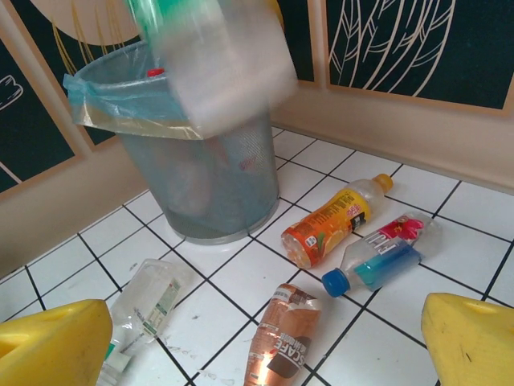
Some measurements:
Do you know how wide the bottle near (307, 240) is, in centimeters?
roughly 5.3 centimeters
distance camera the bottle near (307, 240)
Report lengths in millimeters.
416 millimeters, roughly.
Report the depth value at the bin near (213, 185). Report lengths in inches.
About 17.2 inches.
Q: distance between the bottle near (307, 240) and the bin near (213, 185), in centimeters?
Roughly 14.8 centimeters in a straight line.
